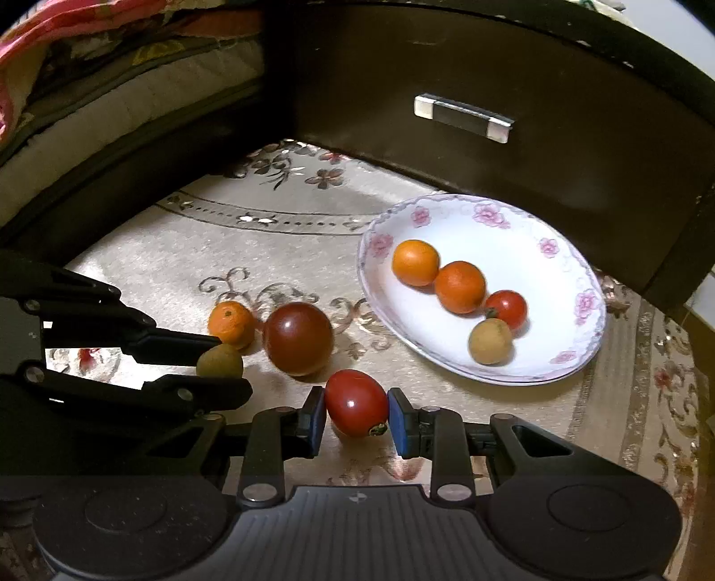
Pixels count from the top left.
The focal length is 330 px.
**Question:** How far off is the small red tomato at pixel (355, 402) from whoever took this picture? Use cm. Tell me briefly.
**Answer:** It's roughly 13.1 centimetres from the lens.

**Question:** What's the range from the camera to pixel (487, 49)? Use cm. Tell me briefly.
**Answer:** Roughly 19.3 centimetres from the viewpoint.

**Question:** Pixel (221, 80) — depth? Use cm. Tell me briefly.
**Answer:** About 30.8 centimetres from the camera.

